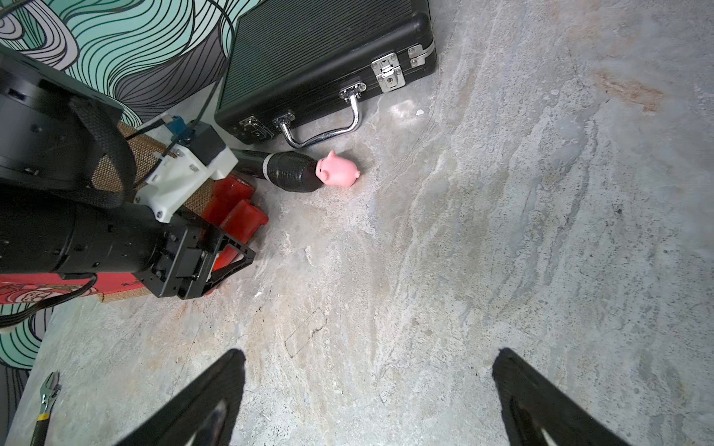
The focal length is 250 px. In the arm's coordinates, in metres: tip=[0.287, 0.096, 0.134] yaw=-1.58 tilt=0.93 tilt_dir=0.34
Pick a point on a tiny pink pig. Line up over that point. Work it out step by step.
Tiny pink pig: at (338, 172)
Spot straight below the gripper: (430, 346)
Offset right in the image: about -0.078 m
Offset up in the image: about 0.157 m
Image right, in the arm's axes = (cos(yaw), sin(yaw)) = (cos(-1.58), sin(-1.58)) = (-0.009, -1.000)
Image up, in the arm's axes = (-sin(yaw), cos(yaw)) = (1.000, -0.009)
Move = offset right * image right + offset up * image up = -0.078 * (-0.009, -1.000) + 0.157 * (1.000, -0.009) = (0.158, 0.077) m
New position = tip + move = (0.287, 0.096) + (0.158, 0.077) = (0.445, 0.173) m
Length of the move = sqrt(0.158^2 + 0.077^2) = 0.176 m
Lined up already (within 0.02 m)? 0.176 >= 0.02, so no
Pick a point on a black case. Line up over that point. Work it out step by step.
Black case: at (308, 47)
Spot straight below the gripper: (430, 346)
Offset right in the image: about -0.105 m
Offset up in the image: about 0.305 m
Image right, in the arm's axes = (cos(yaw), sin(yaw)) = (cos(-1.58), sin(-1.58)) = (-0.009, -1.000)
Image up, in the arm's axes = (-sin(yaw), cos(yaw)) = (1.000, -0.009)
Move = offset right * image right + offset up * image up = -0.105 * (-0.009, -1.000) + 0.305 * (1.000, -0.009) = (0.306, 0.102) m
New position = tip + move = (0.287, 0.096) + (0.306, 0.102) = (0.593, 0.198) m
Length of the move = sqrt(0.306^2 + 0.102^2) = 0.323 m
Lined up already (within 0.02 m)? 0.323 >= 0.02, so no
